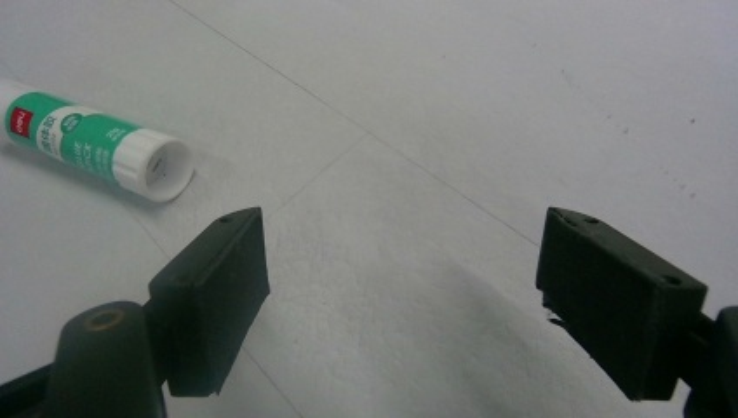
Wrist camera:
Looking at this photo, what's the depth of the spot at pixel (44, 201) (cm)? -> 15.7 cm.
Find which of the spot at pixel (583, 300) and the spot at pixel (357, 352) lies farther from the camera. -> The spot at pixel (357, 352).
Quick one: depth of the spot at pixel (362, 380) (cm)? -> 11.9 cm.
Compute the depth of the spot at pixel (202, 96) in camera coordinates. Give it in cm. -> 18.3 cm.
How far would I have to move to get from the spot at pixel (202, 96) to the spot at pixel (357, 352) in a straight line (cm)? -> 14.1 cm.
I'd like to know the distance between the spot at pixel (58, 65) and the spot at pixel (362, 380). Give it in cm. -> 22.6 cm.
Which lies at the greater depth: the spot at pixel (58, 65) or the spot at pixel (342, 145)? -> The spot at pixel (58, 65).
